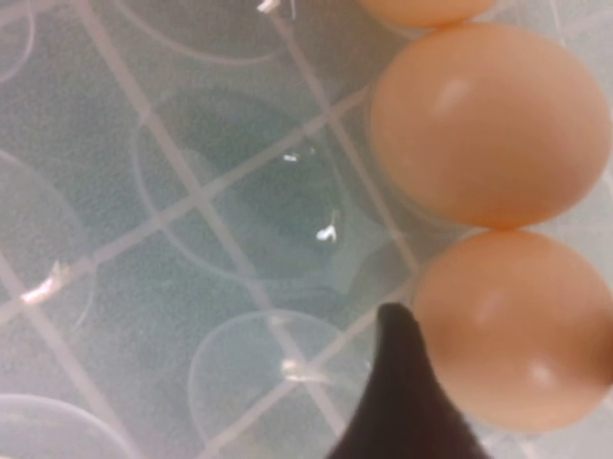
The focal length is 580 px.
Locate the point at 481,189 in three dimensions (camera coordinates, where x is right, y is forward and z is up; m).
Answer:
(0.040, 0.129, 0.010)

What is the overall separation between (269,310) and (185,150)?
0.136ft

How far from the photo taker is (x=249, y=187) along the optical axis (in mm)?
135

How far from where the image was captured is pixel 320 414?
13.9 centimetres

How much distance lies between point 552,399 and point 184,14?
114 millimetres

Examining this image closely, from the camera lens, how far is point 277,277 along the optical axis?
13.6 cm

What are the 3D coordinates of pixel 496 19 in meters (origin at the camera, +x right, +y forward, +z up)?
(0.057, 0.168, 0.062)

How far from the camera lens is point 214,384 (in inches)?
5.08

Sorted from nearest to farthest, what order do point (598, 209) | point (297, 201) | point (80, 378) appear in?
point (80, 378), point (297, 201), point (598, 209)

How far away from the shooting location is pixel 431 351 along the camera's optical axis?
0.428ft

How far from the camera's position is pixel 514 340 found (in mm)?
120

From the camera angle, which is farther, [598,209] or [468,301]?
[598,209]

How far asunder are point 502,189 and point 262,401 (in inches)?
2.83

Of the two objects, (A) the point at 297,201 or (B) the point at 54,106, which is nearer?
(B) the point at 54,106

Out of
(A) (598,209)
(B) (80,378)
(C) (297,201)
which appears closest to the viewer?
(B) (80,378)

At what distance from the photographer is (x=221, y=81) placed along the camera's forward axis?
0.437 feet

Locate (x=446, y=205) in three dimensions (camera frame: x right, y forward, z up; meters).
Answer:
(0.034, 0.135, 0.007)

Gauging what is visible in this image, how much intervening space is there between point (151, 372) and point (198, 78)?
6.6 cm

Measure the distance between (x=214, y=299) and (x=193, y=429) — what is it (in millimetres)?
28

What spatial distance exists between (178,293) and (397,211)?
6.1 cm

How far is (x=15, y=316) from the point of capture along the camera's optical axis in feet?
0.37

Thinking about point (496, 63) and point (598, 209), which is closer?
point (496, 63)

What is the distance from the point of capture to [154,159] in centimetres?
12.6
